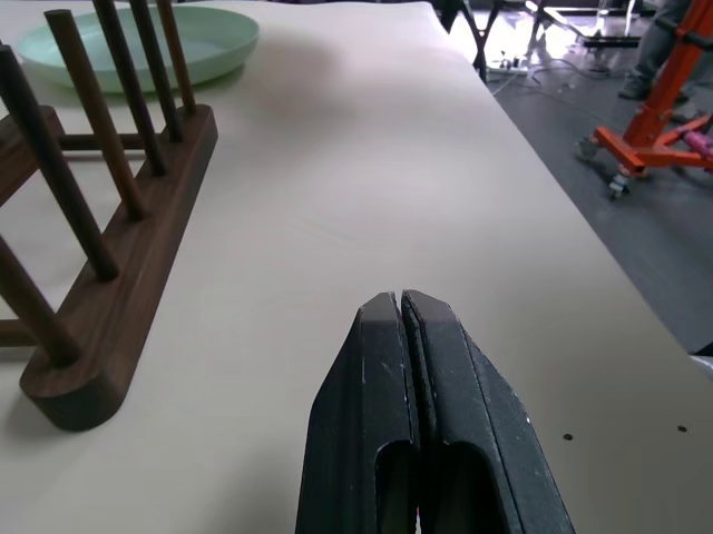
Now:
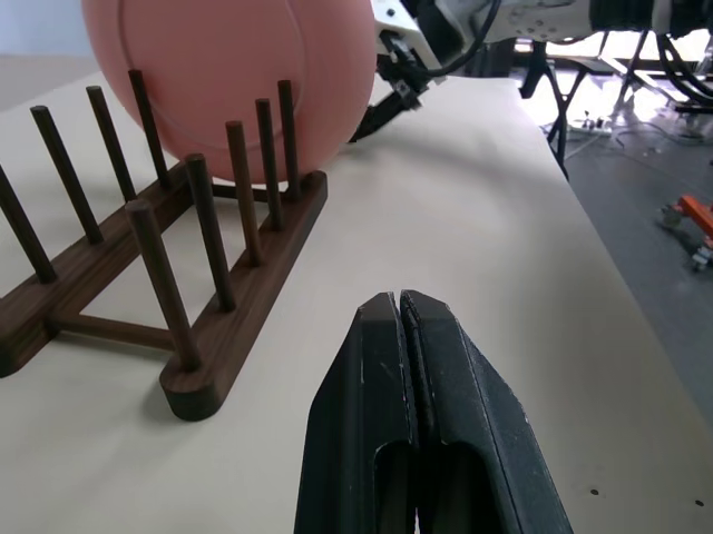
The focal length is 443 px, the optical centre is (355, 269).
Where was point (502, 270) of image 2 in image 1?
[443, 202]
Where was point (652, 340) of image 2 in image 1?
[608, 258]
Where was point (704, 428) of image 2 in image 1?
[673, 343]
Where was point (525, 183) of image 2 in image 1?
[455, 108]
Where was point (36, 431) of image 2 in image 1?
out of view
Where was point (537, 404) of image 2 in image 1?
[498, 343]
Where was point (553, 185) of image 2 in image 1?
[485, 108]
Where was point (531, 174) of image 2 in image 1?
[461, 99]
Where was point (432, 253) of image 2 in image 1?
[363, 190]
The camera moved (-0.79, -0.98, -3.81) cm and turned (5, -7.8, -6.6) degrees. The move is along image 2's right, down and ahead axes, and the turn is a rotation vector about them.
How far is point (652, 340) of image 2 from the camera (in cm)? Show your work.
In image 1: (608, 258)
Lens distortion: small
With the camera's turn undone = (608, 258) rotated by (-5, 7.8, 6.6) degrees = (694, 333)
Disparity in x = 694 - 652 = 42 px
Pixels from centre = 694 - 355 = 339 px
Depth = (focal length * move right - pixels from centre * move ahead) / disparity = (443 * (-0.79) - 339 * (-3.81)) / 42 = (-349.97 - (-1291.59)) / 42 = 941.62 / 42 = 22.4 cm
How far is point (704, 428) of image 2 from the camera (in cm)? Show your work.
In image 1: (673, 343)
Lens distortion: too large to triangulate
Estimated depth: about 19.1 cm
